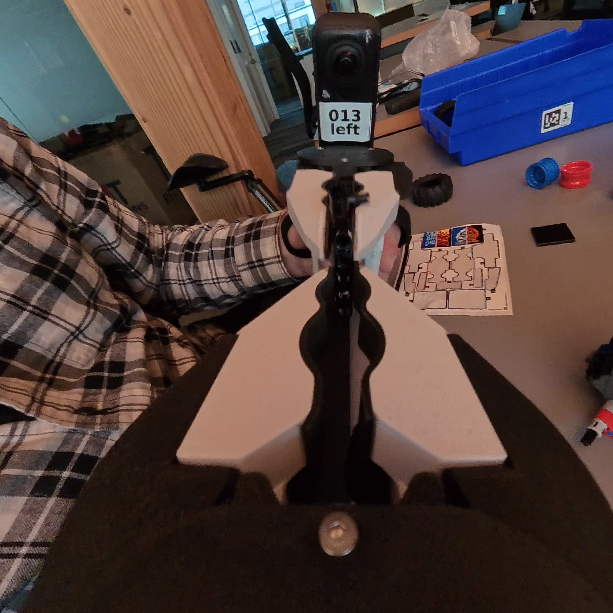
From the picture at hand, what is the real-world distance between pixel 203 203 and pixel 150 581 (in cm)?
79.2

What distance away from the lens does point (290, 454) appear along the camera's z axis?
71 mm

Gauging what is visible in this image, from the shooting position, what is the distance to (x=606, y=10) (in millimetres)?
1690

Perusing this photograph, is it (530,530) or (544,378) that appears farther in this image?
(544,378)

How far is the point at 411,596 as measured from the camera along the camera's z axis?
4.3 centimetres

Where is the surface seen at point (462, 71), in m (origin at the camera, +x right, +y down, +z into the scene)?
(0.284, -0.424, 0.568)

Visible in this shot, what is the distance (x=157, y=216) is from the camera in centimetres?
273.1

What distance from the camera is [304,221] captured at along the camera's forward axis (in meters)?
0.17

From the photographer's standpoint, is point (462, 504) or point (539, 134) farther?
point (539, 134)

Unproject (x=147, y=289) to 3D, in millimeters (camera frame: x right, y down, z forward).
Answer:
(-177, -21, 408)

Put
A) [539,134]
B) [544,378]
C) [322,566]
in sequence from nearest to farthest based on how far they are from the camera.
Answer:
[322,566] → [544,378] → [539,134]

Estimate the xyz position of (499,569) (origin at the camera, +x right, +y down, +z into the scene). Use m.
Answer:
(0.027, 0.036, 0.044)

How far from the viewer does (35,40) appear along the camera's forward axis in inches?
76.82

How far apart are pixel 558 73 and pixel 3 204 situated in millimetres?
598

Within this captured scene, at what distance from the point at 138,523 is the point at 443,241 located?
0.38 metres

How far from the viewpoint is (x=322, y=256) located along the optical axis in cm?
15.4

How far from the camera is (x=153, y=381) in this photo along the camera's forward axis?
286 mm

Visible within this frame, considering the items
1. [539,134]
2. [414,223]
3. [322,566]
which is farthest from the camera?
[539,134]

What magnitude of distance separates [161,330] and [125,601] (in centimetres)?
33.8

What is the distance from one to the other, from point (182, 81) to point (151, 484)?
0.75 metres

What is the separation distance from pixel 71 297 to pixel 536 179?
49.0 centimetres

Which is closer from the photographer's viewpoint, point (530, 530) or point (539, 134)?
point (530, 530)

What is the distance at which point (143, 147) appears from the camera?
272.2cm
